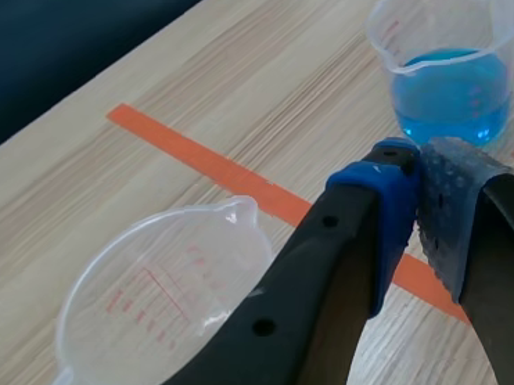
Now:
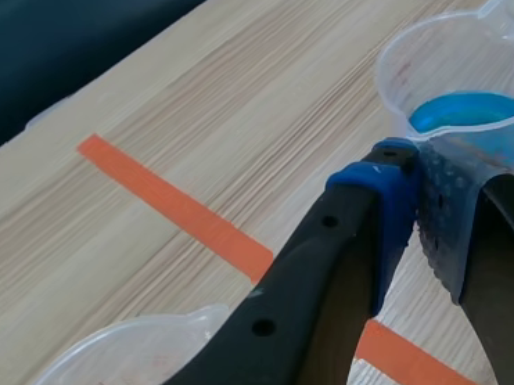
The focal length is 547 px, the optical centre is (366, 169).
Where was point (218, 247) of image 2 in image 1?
[235, 187]
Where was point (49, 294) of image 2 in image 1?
[89, 230]
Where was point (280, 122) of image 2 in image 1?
[287, 86]
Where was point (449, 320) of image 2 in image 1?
hidden
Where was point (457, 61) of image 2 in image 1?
[439, 20]
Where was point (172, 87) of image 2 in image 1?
[190, 62]
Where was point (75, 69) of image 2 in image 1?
[99, 55]
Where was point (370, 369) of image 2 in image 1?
hidden
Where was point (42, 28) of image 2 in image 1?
[70, 17]
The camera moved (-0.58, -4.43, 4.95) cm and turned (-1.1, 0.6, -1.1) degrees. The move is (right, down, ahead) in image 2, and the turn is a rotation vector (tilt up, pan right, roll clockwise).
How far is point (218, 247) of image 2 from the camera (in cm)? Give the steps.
Match in image 1: (235, 187)
Lens distortion: small
With the camera's turn undone = (235, 187) rotated by (1.1, -0.6, 1.1) degrees = (229, 174)
Parallax in y = 174 - 247 = -73 px
Pixels from centre = 174 - 169 = 5 px
Depth = (focal length · move down - pixels from centre · move ahead) / parallax = (547 · (-4.43) - 5 · 4.95) / (-73) = (-2423.21 - 24.75) / (-73) = -2447.96 / (-73) = 33.5 cm
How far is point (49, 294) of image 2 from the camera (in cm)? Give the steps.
Match in image 1: (89, 230)
Lens distortion: small
With the camera's turn undone = (89, 230) rotated by (1.1, -0.6, 1.1) degrees = (81, 214)
Parallax in y = 214 - 294 = -80 px
Pixels from centre = 214 - 169 = 45 px
Depth = (focal length · move down - pixels from centre · move ahead) / parallax = (547 · (-4.43) - 45 · 4.95) / (-80) = (-2423.21 - 222.75) / (-80) = -2645.96 / (-80) = 33.1 cm
